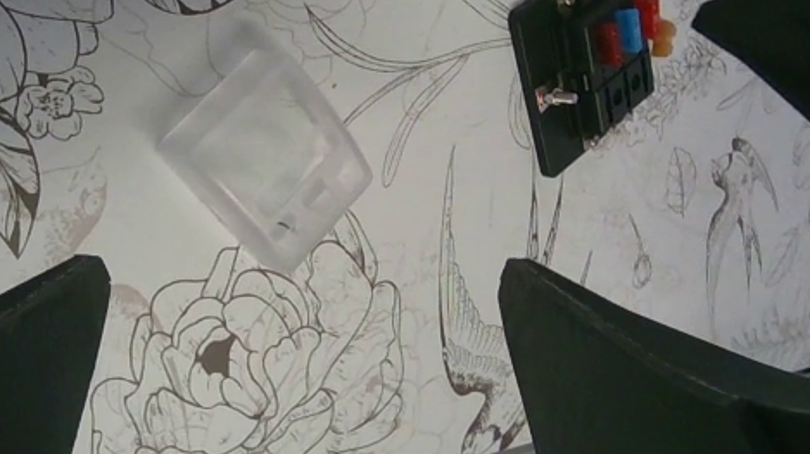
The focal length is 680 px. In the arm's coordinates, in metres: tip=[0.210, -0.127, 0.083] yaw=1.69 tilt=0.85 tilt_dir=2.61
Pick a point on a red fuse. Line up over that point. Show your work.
Red fuse: pixel (648, 6)
Spot straight below the gripper: (148, 197)
Error right in the image ~ 0.232 m
Error up in the image ~ 0.061 m
Image right, in the arm's axes = (cos(yaw), sin(yaw)) = (cos(1.69), sin(1.69)) = (-0.119, 0.993)
Image up, in the arm's axes = (-sin(yaw), cos(yaw)) = (-0.993, -0.119)
Move = error right * image right + error up * image up = 0.232 * (-0.119, 0.993) + 0.061 * (-0.993, -0.119) = (-0.088, 0.223) m
Target = tip + move = (0.210, -0.127) + (-0.088, 0.223) = (0.122, 0.096) m
Distance to move = sqrt((-0.088)**2 + 0.223**2) = 0.240 m
Already lined up (within 0.02 m)? 0.240 >= 0.02, so no
